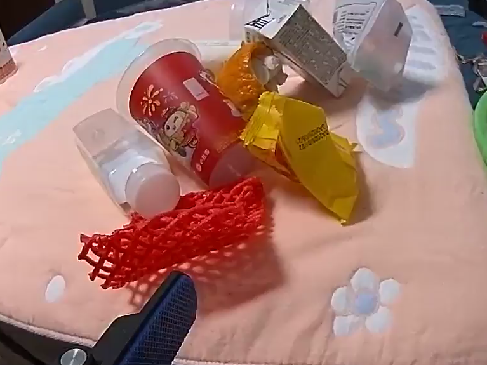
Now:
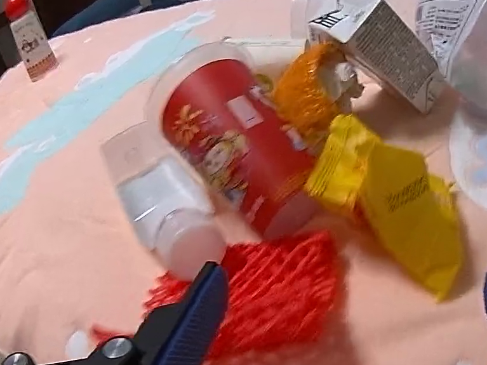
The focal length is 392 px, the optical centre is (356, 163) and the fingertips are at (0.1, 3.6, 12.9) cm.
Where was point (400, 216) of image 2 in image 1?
[308, 153]
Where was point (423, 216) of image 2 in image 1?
[324, 154]
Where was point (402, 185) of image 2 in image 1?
[307, 129]
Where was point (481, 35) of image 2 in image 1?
[380, 31]
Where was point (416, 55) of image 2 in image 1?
[327, 48]
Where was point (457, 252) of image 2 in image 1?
[354, 186]
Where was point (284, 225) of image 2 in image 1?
[225, 178]
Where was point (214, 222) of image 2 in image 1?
[171, 174]
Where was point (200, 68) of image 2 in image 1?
[160, 59]
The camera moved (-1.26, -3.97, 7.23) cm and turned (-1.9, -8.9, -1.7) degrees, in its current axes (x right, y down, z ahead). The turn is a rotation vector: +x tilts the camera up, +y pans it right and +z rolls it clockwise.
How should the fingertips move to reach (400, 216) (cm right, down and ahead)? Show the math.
Match in image 1: (308, 153)
Lens distortion: small
Without the rotation = (308, 153) rotated by (1.9, 8.9, 1.7) degrees = (370, 140)
Parallax in y = 140 − 216 = -76 px
Pixels from centre = 140 − 163 = -23 px
Depth = (focal length × move down − pixels from centre × move ahead) ÷ parallax = (392 × (-3.97) − (-23) × 7.23) ÷ (-76) = (-1556.24 − (-166.29)) ÷ (-76) = -1389.95 ÷ (-76) = 18.3 cm
Right of the camera = (x − centre x) × depth ÷ focal length = (400 − 356) × 18.3 ÷ 392 = 2.1 cm
Down from the camera = (y − centre y) × depth ÷ focal length = (216 − 163) × 18.3 ÷ 392 = 2.5 cm
Offset = (right, down, depth) − fingertips = (2.1, 2.5, 18.3) − (0.1, 3.6, 12.9) = (2.0, -1.1, 5.4) cm
Is that point where the fingertips would close? no
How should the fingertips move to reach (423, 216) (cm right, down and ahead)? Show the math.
Match in image 1: (324, 154)
Lens distortion: small
Without the rotation = (324, 154) rotated by (1.9, 8.9, 1.7) degrees = (385, 141)
Parallax in y = 141 − 216 = -75 px
Pixels from centre = 141 − 163 = -22 px
Depth = (focal length × move down − pixels from centre × move ahead) ÷ parallax = (392 × (-3.97) − (-22) × 7.23) ÷ (-75) = (-1556.24 − (-159.06)) ÷ (-75) = -1397.18 ÷ (-75) = 18.6 cm
Right of the camera = (x − centre x) × depth ÷ focal length = (423 − 356) × 18.6 ÷ 392 = 3.2 cm
Down from the camera = (y − centre y) × depth ÷ focal length = (216 − 163) × 18.6 ÷ 392 = 2.5 cm
Offset = (right, down, depth) − fingertips = (3.2, 2.5, 18.6) − (0.1, 3.6, 12.9) = (3.1, -1.1, 5.7) cm
Is that point where the fingertips would close? no
